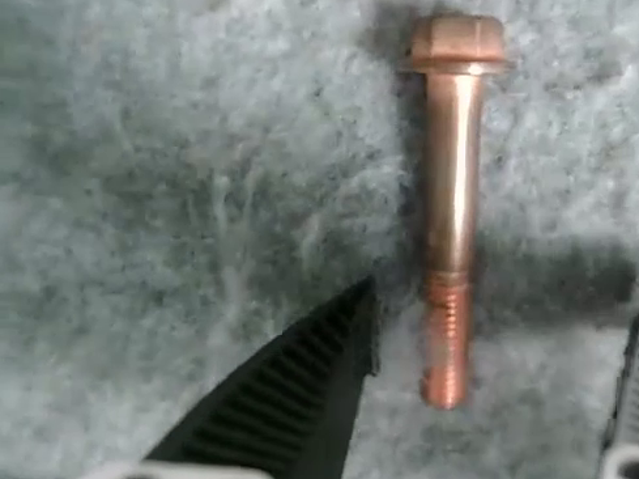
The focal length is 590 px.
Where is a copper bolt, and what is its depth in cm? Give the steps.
Location: (451, 223)
Endpoints: (457, 15), (457, 403)
Apparent size = 403 - 15 = 388 px
Real size ~ 7.0 cm
Depth = focal length * real size / apparent size = 590 * 7.0 / 388 = 10.6 cm
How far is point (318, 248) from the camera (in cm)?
11.2
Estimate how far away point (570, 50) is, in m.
0.107
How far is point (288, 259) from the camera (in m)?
0.113
